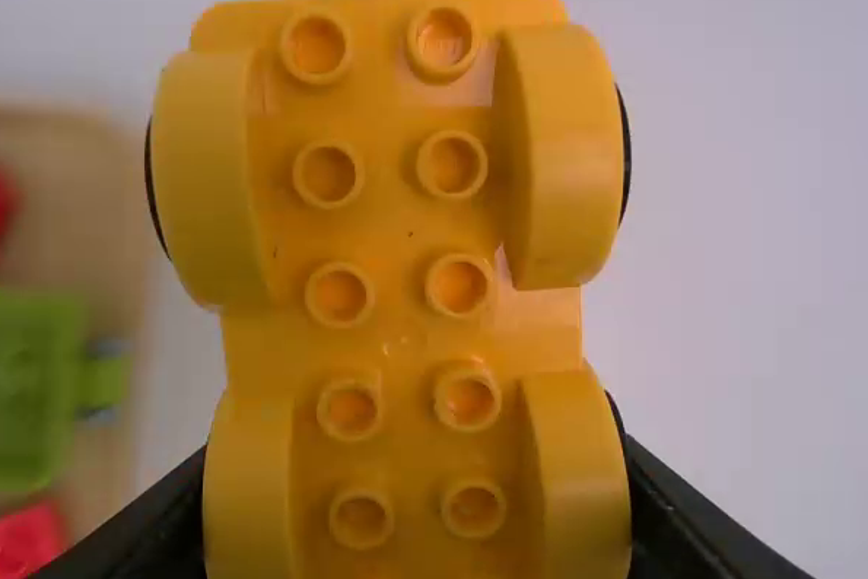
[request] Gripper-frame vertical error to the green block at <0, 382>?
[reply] 5.0 centimetres down.
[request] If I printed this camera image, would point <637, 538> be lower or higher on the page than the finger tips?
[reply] Lower.
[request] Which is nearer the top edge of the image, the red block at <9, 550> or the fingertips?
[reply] The fingertips.
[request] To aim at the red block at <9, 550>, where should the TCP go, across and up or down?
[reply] 15.0 centimetres left / 11.5 centimetres down.
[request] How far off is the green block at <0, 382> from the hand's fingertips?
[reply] 17.5 centimetres.
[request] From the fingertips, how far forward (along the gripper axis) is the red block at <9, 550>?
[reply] 7.1 centimetres.
